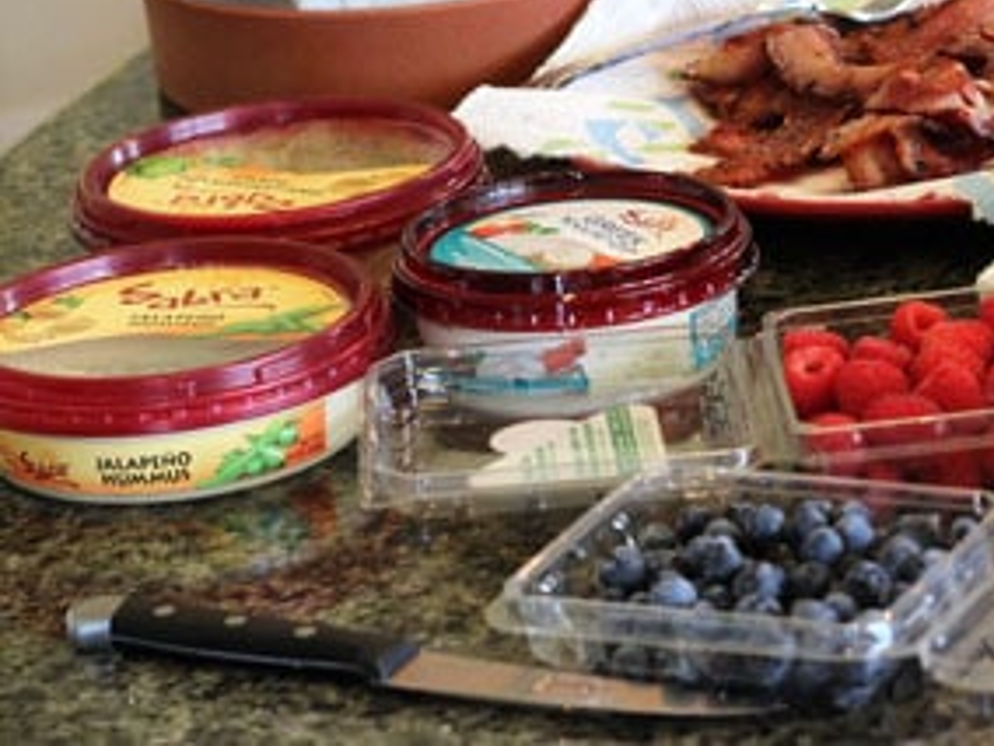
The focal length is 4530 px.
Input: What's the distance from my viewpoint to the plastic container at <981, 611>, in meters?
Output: That's 1.27 m.
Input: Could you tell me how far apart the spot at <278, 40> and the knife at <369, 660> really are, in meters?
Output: Looks like 0.43 m.
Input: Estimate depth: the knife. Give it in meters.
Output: 1.29 m from the camera.
